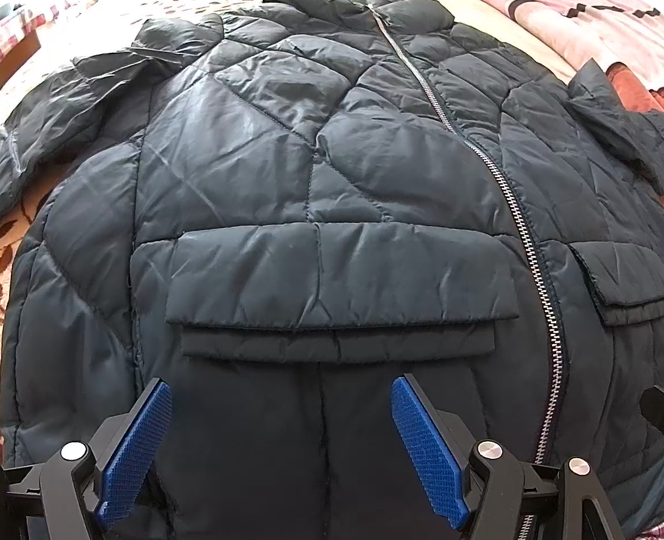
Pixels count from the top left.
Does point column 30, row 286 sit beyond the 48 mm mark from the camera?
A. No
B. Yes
B

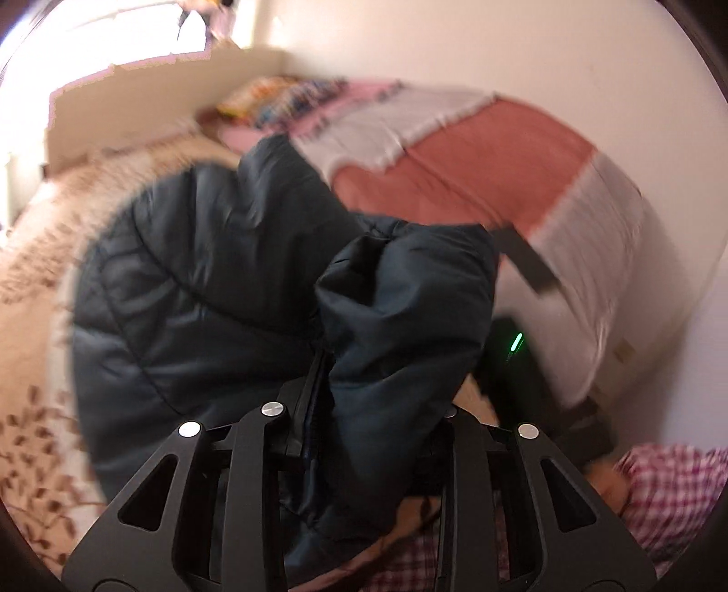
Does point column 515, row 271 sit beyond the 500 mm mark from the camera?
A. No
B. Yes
A

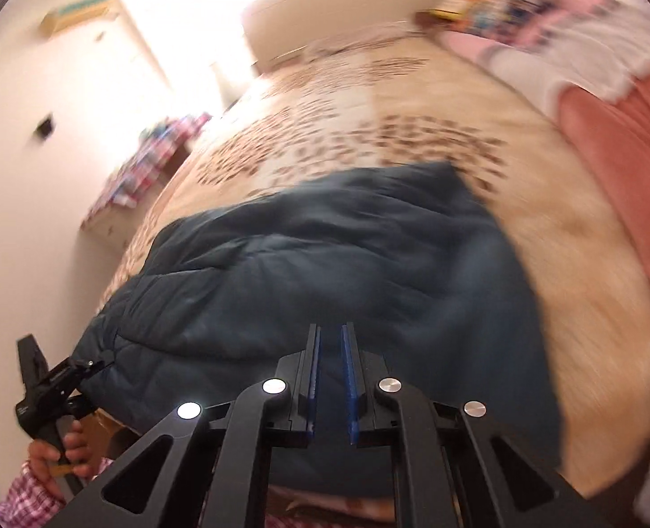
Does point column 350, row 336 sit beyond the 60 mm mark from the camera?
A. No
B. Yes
B

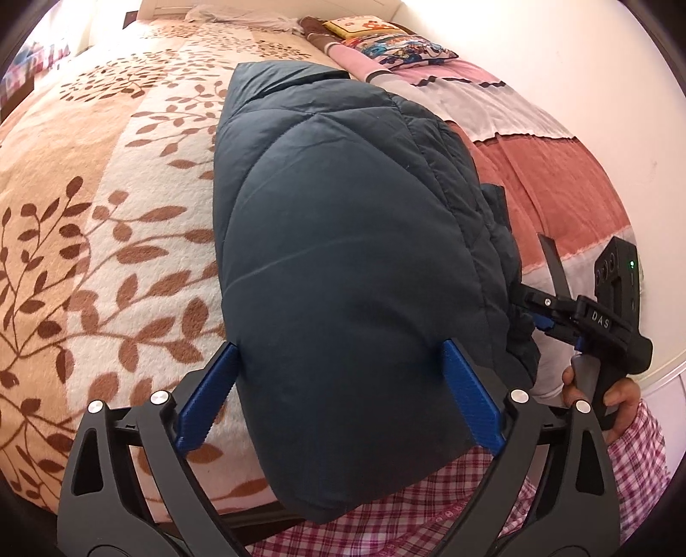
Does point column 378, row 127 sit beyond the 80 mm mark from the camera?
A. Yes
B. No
A

